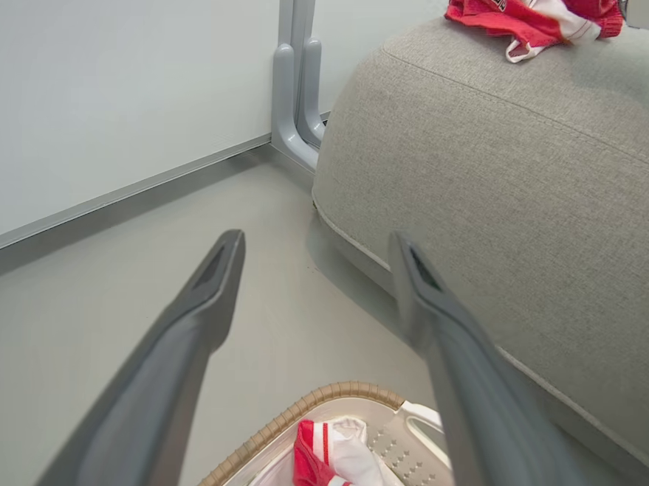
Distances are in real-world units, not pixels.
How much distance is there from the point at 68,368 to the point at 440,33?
572 mm

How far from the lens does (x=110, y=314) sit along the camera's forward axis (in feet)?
1.542

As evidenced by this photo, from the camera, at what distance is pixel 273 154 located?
2.590ft

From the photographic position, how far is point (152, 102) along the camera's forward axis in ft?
1.638

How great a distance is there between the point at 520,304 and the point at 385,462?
194mm

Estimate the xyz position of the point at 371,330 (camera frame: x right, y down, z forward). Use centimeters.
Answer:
(6.8, 12.6, 52.3)

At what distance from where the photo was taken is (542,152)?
30.1 cm

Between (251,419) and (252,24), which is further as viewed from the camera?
(252,24)

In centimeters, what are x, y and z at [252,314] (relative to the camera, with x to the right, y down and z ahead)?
(-10.3, 10.2, 50.8)

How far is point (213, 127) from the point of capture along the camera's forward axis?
1.977ft

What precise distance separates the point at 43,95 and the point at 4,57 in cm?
5.3

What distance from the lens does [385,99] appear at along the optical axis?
0.375 meters

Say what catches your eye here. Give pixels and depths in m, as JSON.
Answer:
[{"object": "clothing", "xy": [312, 462], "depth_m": 0.276}, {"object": "grey post", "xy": [295, 64], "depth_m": 0.655}, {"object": "basket", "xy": [306, 412], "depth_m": 0.295}, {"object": "seat", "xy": [535, 191], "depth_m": 0.306}]

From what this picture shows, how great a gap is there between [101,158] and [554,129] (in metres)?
0.540

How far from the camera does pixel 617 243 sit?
279 mm

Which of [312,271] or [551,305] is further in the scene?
[312,271]

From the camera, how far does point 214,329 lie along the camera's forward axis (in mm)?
87

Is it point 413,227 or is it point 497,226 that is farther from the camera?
point 413,227
